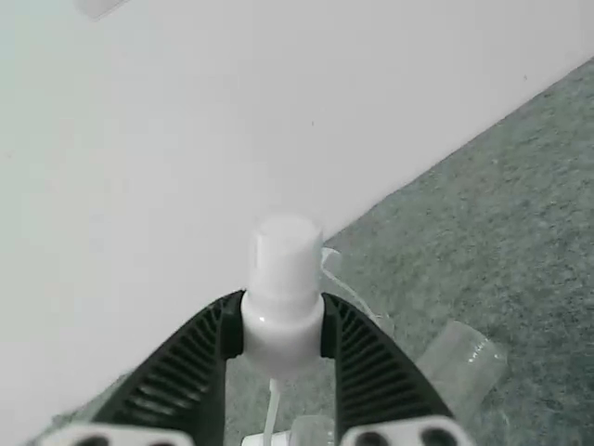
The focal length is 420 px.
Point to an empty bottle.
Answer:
[459,363]

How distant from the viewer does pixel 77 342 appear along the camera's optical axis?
49.9cm

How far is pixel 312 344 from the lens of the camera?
0.395 feet

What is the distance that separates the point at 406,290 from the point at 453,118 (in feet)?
0.540

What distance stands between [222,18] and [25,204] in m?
0.255

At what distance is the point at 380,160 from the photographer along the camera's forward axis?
1.282 ft

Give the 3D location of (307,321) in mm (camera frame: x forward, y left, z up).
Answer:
(116, -4, -28)

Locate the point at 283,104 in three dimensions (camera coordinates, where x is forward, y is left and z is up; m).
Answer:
(0.355, 0.009, 0.098)

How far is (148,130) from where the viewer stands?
0.361 meters

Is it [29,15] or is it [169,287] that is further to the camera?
[169,287]

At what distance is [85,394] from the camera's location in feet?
1.877

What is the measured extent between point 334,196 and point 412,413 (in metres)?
0.335

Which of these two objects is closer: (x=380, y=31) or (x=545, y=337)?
(x=545, y=337)

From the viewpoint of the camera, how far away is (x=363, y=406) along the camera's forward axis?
0.280 feet

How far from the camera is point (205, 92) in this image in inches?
13.58

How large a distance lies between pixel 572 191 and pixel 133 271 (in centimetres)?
40.5

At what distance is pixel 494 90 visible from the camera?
1.184 ft

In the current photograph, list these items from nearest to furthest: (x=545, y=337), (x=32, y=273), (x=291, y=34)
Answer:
(x=545, y=337) < (x=291, y=34) < (x=32, y=273)
